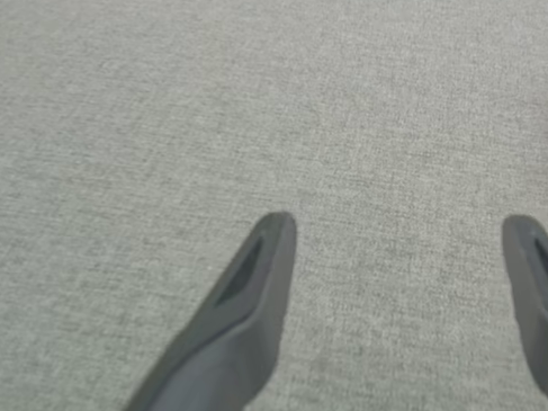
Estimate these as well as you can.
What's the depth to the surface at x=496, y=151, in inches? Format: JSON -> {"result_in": 7.5}
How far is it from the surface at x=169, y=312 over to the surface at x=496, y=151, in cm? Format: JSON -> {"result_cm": 12.2}
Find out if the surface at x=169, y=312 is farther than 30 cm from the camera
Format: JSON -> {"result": false}
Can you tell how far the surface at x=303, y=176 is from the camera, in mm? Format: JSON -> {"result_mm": 189}
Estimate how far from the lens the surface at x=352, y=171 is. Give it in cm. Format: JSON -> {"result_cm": 18.9}
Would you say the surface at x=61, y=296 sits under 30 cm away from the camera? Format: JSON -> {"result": true}
